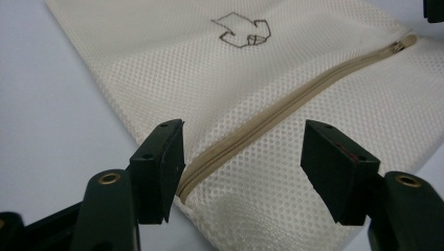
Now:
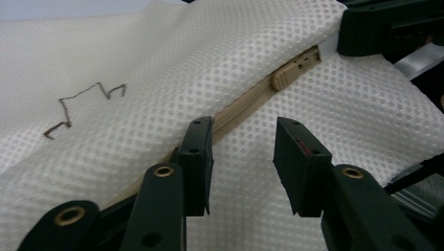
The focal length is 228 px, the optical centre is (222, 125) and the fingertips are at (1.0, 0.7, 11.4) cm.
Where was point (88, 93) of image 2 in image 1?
[232, 18]
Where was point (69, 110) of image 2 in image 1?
[226, 26]
